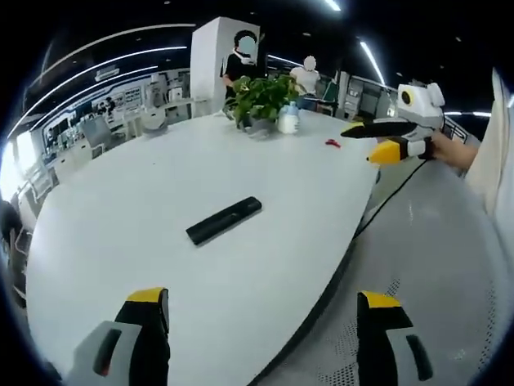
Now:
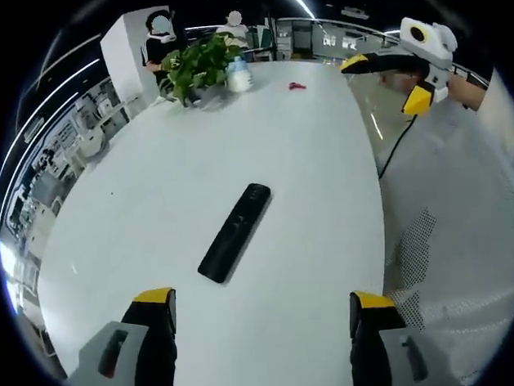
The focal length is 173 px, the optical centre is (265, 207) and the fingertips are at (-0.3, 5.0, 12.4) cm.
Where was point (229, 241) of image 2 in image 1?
[217, 222]
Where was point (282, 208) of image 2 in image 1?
[265, 219]
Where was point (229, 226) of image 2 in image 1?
[222, 214]
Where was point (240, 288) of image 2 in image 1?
[209, 254]
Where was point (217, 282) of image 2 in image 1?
[194, 244]
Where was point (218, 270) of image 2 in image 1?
[199, 235]
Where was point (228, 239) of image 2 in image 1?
[217, 221]
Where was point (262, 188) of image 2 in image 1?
[257, 202]
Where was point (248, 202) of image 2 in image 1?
[244, 207]
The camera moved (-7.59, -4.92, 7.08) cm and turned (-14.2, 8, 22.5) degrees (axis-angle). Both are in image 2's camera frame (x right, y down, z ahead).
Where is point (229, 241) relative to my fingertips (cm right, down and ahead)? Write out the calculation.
Same point in image 1: (217, 222)
Lens distortion: small
With the camera's turn undone = (217, 222) rotated by (14.2, -8, -22.5) degrees = (192, 203)
Disparity in y = 203 − 241 = -38 px
Pixels from centre = 203 − 207 = -4 px
Depth = (focal length × move down − pixels from centre × move ahead) ÷ disparity = (173 × (-4.92) − (-4) × 7.08) ÷ (-38) = (-851.16 − (-28.32)) ÷ (-38) = -822.84 ÷ (-38) = 21.7 cm
Right of the camera ≈ -4.6 cm
Down from the camera ≈ 4.4 cm
Offset = (right, down, depth) − fingertips = (-4.6, 4.4, 21.7) − (-0.3, 5.0, 12.4) = (-4.3, -0.6, 9.3) cm
Would the fingertips close on that exact spot? no
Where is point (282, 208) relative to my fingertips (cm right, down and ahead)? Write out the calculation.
Same point in image 1: (265, 219)
Lens distortion: small
With the camera's turn undone = (265, 219) rotated by (14.2, -8, -22.5) degrees = (237, 181)
Disparity in x = 237 − 282 = -45 px
Pixels from centre = 237 − 265 = -28 px
Depth = (focal length × move right − pixels from centre × move ahead) ÷ disparity = (173 × (-7.59) − (-28) × 7.08) ÷ (-45) = (-1313.07 − (-198.24)) ÷ (-45) = -1114.83 ÷ (-45) = 24.8 cm
Right of the camera ≈ 2.5 cm
Down from the camera ≈ 0.3 cm
Offset = (right, down, depth) − fingertips = (2.5, 0.3, 24.8) − (-0.3, 5.0, 12.4) = (2.8, -4.7, 12.4) cm
Would the fingertips close on that exact spot? no
